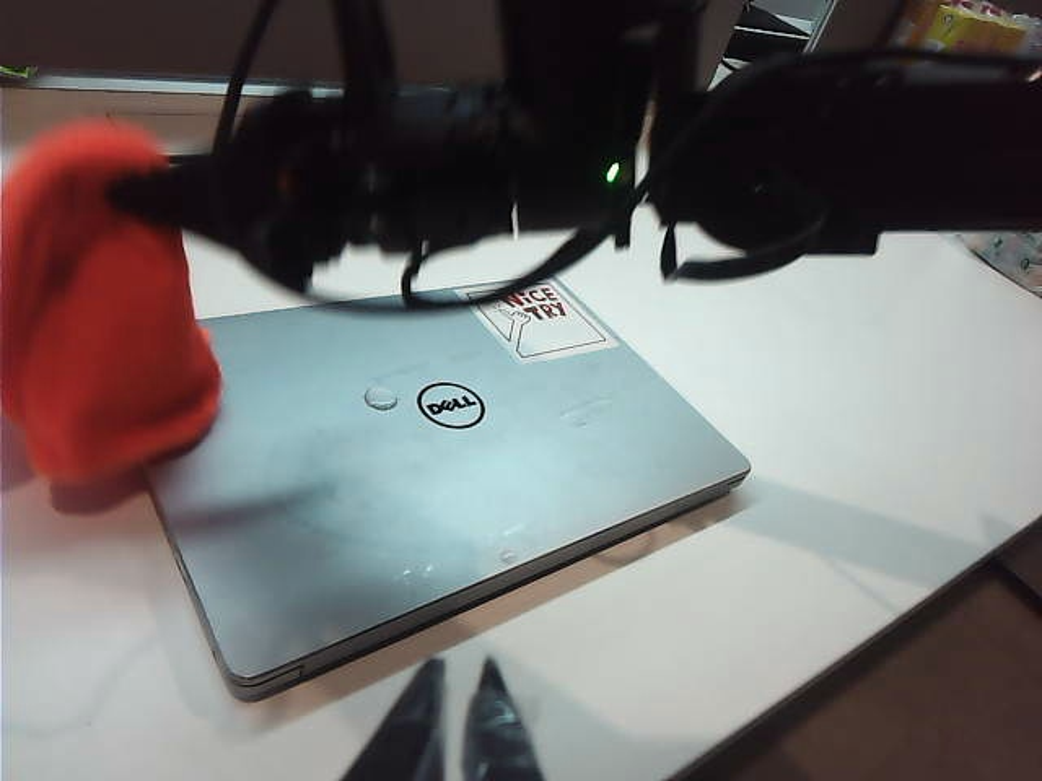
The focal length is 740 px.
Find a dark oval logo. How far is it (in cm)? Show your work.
Pixel: (450, 405)
Endpoints: (419, 405), (484, 405)
Apparent size = 484 − 419 = 65 px
Real size ≈ 3.9 cm
Depth = focal length × real size / apparent size = 740 × 3.9 / 65 = 44.4 cm
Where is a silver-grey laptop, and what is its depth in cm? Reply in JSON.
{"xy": [393, 471], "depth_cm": 39.0}
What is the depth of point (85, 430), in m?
0.321
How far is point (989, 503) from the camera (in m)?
0.546
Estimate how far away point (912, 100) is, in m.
0.235
